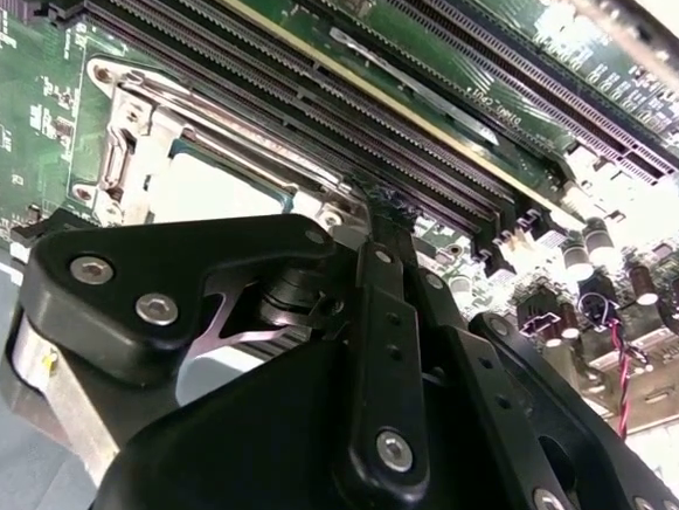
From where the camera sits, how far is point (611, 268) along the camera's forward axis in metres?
0.158

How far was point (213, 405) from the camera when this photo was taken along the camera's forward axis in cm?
6.6

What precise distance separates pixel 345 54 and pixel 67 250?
0.234 feet

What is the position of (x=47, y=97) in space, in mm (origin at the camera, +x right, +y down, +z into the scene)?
(-94, -50, 148)

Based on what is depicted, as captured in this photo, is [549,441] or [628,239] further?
[628,239]

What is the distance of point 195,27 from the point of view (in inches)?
4.73

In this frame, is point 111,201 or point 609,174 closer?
point 609,174

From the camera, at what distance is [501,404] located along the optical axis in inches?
3.25

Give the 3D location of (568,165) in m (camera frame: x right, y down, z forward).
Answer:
(0.066, -0.026, 0.131)

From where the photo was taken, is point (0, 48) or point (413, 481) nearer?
point (413, 481)

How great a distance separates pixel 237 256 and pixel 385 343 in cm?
3.4

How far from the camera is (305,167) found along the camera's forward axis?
0.484 feet

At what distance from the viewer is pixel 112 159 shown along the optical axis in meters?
0.155

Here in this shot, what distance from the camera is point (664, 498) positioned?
0.080m

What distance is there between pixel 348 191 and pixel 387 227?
21 mm

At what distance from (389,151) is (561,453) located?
89mm

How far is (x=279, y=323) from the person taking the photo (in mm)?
109

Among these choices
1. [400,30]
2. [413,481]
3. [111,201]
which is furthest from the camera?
[111,201]

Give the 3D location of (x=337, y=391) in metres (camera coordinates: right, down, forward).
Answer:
(0.000, 0.023, 0.077)

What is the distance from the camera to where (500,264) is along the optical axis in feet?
0.464

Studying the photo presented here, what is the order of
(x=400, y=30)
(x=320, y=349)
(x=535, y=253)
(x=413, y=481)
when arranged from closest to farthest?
1. (x=413, y=481)
2. (x=320, y=349)
3. (x=400, y=30)
4. (x=535, y=253)

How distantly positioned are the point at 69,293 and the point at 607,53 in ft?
0.412

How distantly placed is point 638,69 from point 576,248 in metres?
0.060
